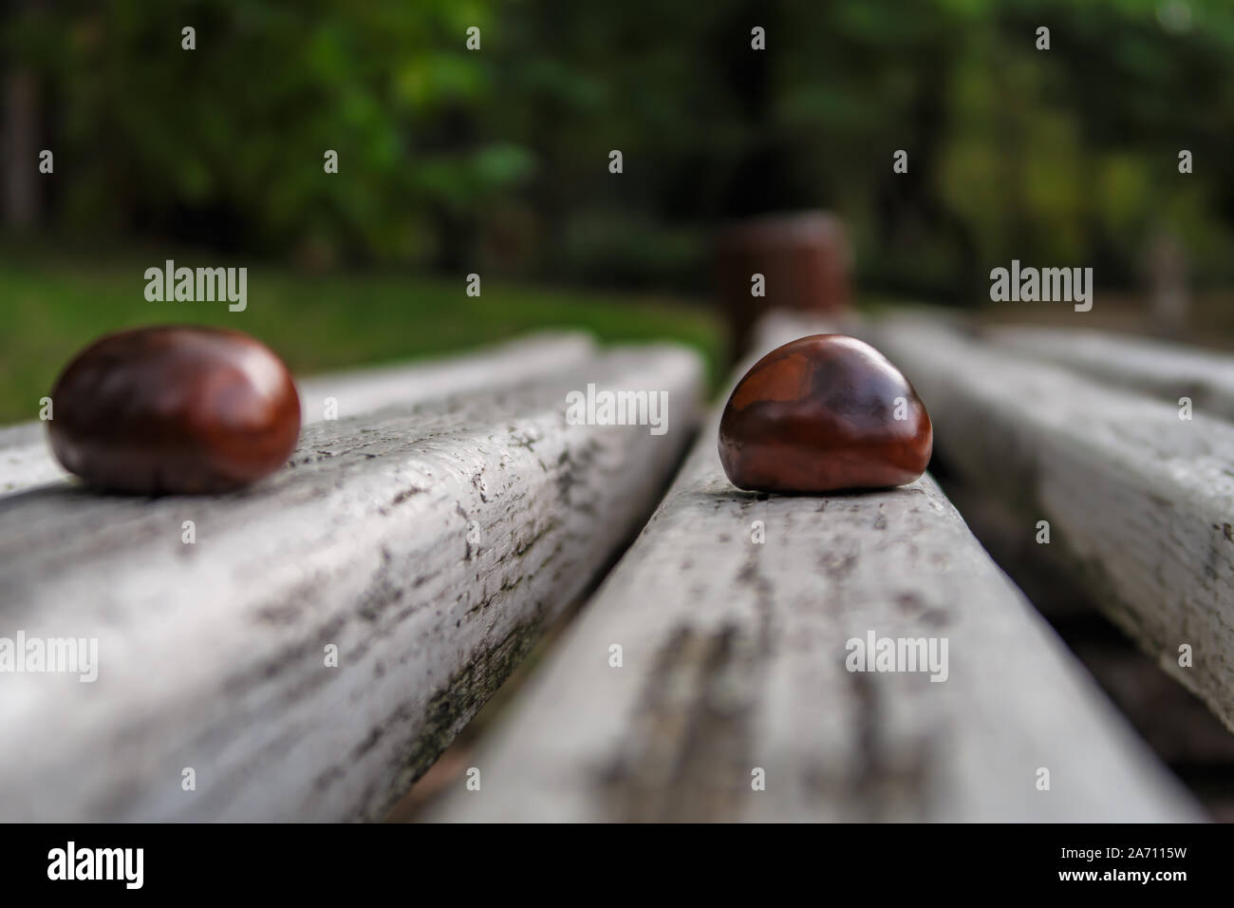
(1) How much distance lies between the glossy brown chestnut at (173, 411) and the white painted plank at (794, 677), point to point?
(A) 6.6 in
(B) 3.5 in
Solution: (B)
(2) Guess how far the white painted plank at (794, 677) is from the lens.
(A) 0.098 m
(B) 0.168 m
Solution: (B)
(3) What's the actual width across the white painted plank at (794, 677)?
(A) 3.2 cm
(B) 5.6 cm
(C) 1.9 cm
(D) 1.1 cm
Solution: (B)
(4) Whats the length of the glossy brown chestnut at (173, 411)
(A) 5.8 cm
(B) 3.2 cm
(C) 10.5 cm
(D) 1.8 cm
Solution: (B)
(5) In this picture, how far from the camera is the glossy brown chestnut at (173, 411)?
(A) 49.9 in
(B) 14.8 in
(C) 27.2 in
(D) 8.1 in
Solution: (D)
